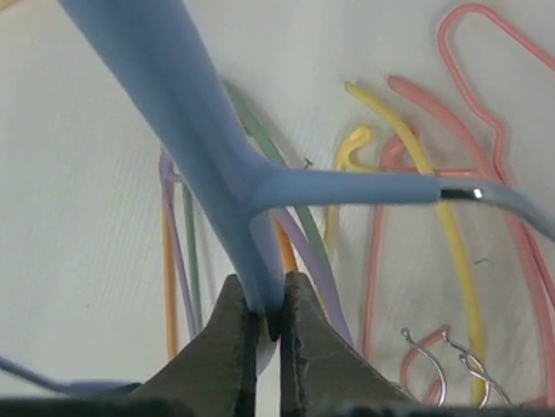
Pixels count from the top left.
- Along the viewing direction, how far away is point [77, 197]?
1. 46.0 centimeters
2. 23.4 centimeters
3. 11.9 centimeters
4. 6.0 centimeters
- 1
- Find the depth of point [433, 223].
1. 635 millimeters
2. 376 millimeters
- 2
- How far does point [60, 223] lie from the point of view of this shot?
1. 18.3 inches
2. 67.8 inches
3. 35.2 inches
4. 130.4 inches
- 1
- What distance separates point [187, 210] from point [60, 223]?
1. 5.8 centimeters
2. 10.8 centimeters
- 2
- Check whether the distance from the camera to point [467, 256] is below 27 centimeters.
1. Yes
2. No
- 2
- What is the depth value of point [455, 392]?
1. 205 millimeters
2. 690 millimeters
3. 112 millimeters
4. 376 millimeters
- 4
